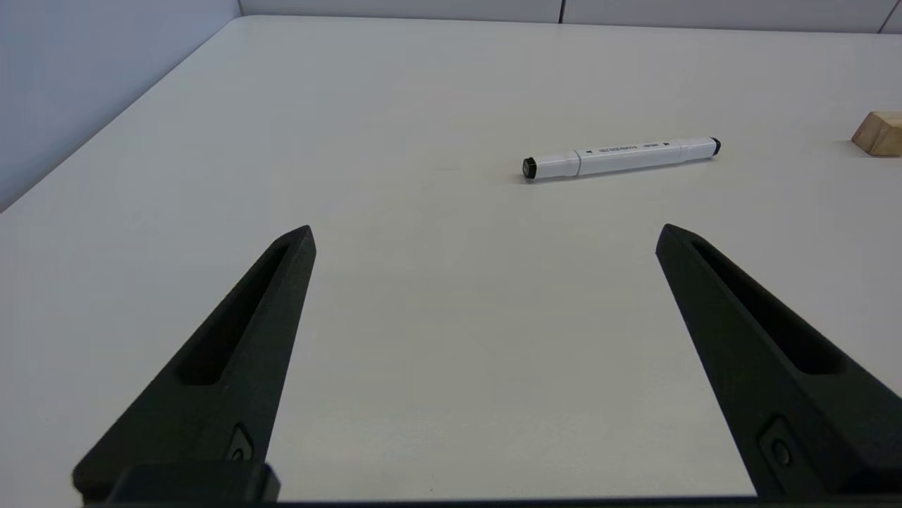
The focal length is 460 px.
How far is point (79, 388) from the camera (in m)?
0.188
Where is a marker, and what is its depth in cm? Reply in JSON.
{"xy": [619, 157], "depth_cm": 31.3}
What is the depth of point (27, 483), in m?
0.160
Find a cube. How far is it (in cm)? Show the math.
Location: (877, 132)
Endpoints: (876, 111), (876, 156)
Apparent span = 156 - 111 = 45 px
Physical span: about 3.3 cm
Depth = focal length * physical span / apparent span = 460 * 3.3 / 45 = 33.7 cm
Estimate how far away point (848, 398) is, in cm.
6.8
